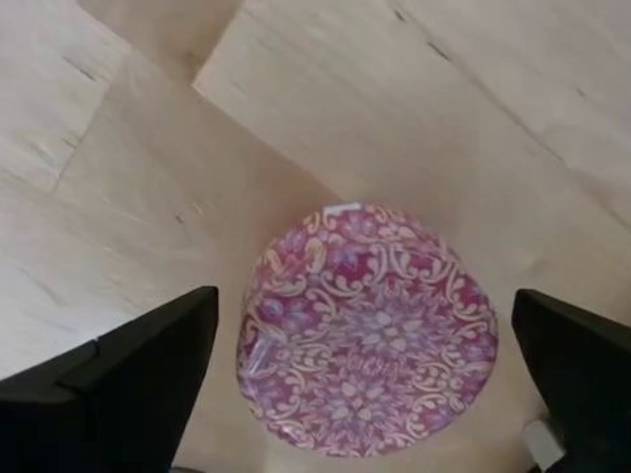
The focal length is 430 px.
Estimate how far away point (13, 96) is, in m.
0.105
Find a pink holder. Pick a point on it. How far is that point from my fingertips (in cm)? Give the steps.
Where the fingertips would meet: pixel (372, 308), depth ≈ 10.9 cm
Pink holder: pixel (366, 356), depth ≈ 10.0 cm
Forward = object depth − fingertip depth = 10.0 − 10.9 = -0.9 cm
Right of the fingertips ≈ -0.2 cm
Down from the fingertips ≈ 1.0 cm
Straight-line distance = √(forward² + right² + down²) = √((-0.9)² + (-0.2)² + 1.0²) = 1.4 cm
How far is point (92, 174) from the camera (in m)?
0.115
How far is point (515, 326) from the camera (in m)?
0.108
